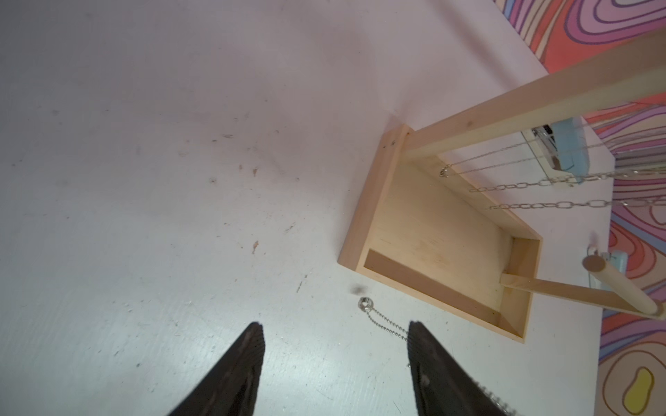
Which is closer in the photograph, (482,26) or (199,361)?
(199,361)

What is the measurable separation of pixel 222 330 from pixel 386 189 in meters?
0.19

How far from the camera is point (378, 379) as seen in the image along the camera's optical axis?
259mm

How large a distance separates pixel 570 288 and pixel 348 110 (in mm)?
345

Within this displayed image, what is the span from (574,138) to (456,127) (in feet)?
1.13

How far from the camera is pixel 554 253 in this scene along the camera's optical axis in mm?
445

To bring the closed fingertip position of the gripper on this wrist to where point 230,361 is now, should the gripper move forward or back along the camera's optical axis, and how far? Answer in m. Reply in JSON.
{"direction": "back", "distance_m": 0.023}

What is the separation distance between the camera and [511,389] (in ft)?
1.21

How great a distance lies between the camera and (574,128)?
14.25 inches

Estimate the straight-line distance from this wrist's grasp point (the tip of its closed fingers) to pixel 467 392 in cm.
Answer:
4.9

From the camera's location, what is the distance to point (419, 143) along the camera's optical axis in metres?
0.22

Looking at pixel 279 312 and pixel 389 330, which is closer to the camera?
pixel 279 312

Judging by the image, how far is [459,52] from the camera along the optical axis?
341 mm

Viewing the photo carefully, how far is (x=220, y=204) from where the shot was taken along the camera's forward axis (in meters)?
0.20

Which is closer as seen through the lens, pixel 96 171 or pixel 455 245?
pixel 96 171

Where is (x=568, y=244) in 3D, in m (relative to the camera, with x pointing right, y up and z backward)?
(0.475, -0.077, -0.471)

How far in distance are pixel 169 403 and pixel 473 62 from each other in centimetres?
51.4

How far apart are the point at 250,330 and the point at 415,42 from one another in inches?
13.83

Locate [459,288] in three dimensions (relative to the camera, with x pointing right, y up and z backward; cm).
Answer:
(17.4, -10.9, -32.1)

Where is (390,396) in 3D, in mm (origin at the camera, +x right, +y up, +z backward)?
(64, -205, -265)

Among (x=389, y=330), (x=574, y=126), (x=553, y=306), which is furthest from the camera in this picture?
(x=553, y=306)

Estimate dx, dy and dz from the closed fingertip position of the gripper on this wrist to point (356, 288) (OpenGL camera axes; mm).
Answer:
(24, -35, -156)

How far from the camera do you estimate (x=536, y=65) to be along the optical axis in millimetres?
439

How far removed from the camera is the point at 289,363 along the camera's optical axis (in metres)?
0.22

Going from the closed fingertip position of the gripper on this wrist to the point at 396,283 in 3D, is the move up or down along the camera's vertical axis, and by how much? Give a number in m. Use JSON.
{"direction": "down", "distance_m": 0.023}

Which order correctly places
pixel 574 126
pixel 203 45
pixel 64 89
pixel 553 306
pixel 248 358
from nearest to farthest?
pixel 248 358 → pixel 64 89 → pixel 203 45 → pixel 574 126 → pixel 553 306

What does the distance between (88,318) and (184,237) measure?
0.240 ft
